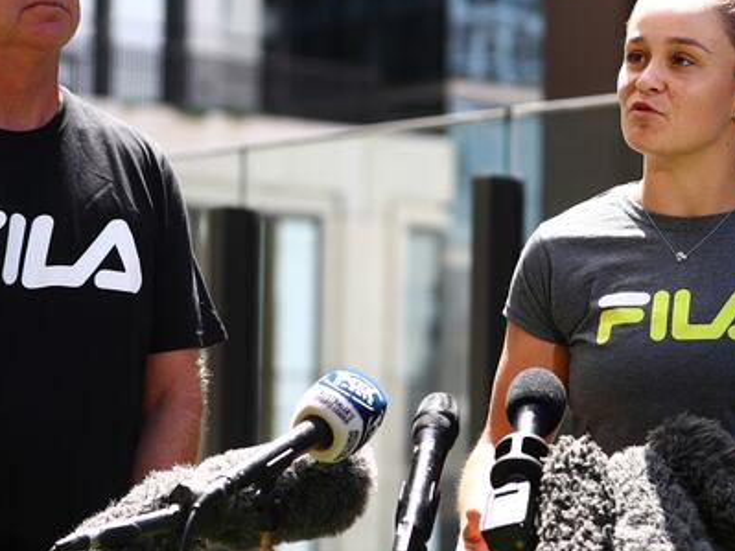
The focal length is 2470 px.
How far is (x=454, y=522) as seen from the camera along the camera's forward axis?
9271mm

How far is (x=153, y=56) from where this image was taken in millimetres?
40918

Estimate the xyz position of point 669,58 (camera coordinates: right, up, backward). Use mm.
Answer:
(463, 333, -3772)

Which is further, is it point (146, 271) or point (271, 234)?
point (271, 234)

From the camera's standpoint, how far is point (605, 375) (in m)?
3.71

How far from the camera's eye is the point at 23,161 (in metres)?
4.12

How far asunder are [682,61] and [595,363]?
0.48 metres

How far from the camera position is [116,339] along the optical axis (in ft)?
13.5

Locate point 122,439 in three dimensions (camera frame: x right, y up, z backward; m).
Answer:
(-0.41, -0.27, -4.14)

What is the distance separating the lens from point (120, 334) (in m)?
4.12

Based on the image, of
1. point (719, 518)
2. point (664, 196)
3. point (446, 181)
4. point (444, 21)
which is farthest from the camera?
point (444, 21)

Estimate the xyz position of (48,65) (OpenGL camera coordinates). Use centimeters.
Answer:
(-54, 35, -420)

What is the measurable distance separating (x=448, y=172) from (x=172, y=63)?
33.3 metres

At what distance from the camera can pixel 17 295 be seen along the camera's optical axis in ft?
13.3

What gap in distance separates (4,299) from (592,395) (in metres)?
0.99

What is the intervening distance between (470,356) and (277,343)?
1.65 metres

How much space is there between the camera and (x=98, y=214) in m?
4.13

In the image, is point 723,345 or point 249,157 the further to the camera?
point 249,157

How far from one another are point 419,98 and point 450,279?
131 ft

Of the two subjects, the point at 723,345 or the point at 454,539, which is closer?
the point at 723,345

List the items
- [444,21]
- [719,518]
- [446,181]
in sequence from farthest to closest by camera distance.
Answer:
[444,21], [446,181], [719,518]

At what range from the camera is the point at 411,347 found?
982 centimetres

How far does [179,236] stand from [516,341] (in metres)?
0.71
